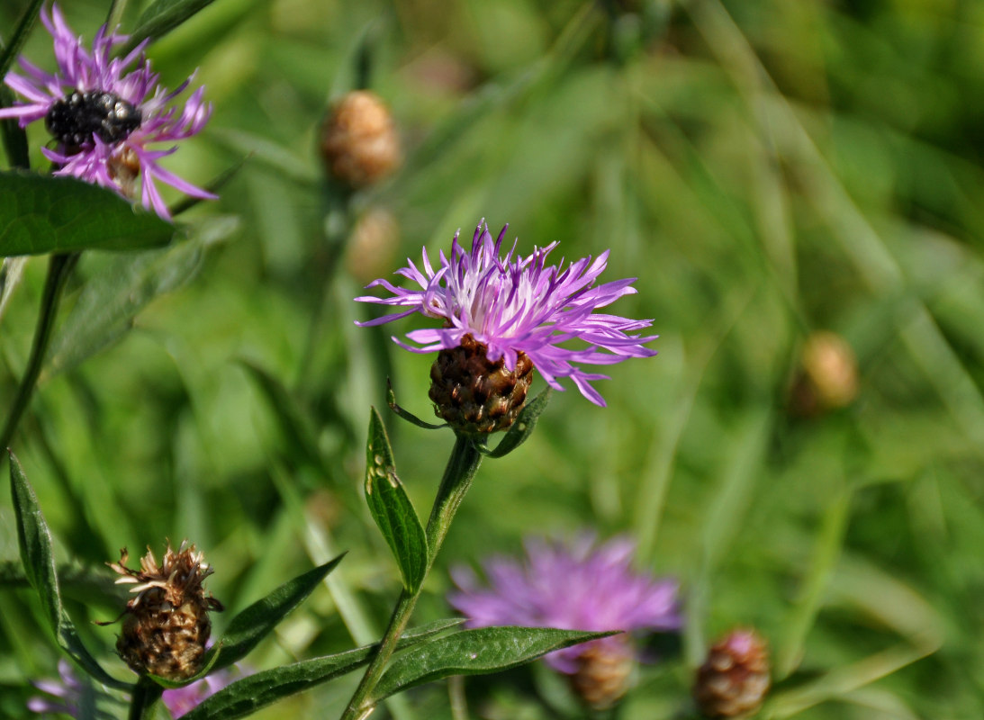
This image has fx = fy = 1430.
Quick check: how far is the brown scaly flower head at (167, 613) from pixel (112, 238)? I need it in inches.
2.0 in.
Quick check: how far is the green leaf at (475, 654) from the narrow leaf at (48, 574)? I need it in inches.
2.2 in.
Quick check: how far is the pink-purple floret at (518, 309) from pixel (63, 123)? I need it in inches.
2.7 in.
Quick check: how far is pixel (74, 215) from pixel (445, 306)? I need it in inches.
2.1 in.
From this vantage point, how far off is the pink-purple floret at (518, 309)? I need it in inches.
7.9 in.
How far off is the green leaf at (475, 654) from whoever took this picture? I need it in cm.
18.8 cm.
